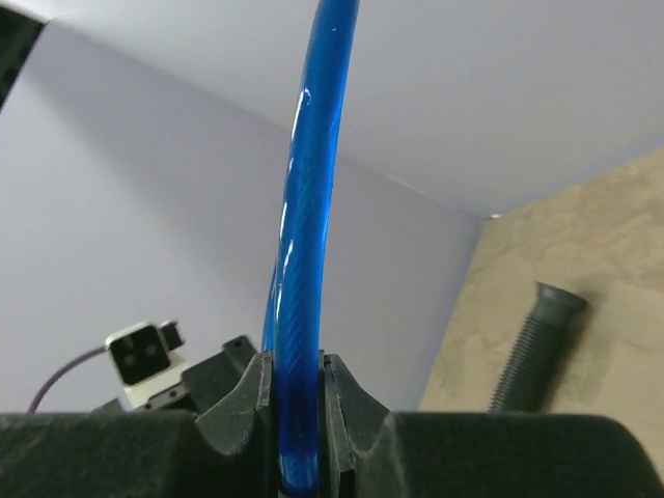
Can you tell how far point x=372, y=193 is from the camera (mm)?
891 millimeters
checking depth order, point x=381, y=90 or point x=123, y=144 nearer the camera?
Point x=381, y=90
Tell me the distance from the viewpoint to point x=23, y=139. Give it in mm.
794 millimeters
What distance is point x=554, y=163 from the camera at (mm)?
636 millimeters
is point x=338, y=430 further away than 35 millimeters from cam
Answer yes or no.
Yes
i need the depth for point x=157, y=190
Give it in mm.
821 millimeters
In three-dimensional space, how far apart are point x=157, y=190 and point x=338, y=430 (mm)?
826 millimeters
